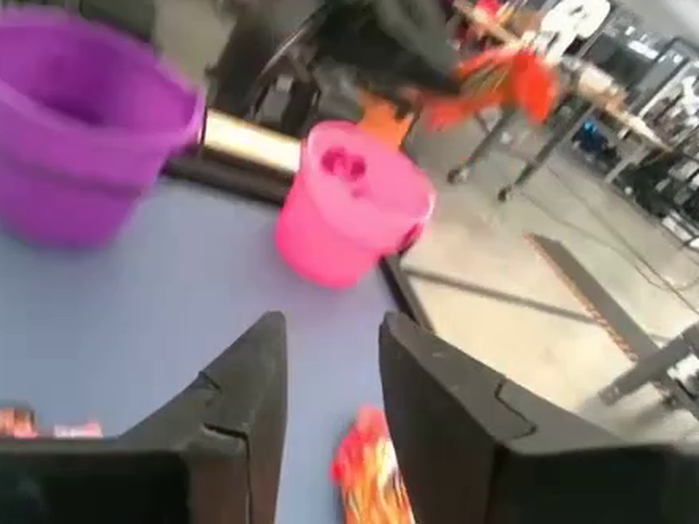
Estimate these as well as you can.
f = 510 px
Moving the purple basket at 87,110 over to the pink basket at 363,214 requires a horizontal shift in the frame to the right.
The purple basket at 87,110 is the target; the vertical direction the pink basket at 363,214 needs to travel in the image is up.
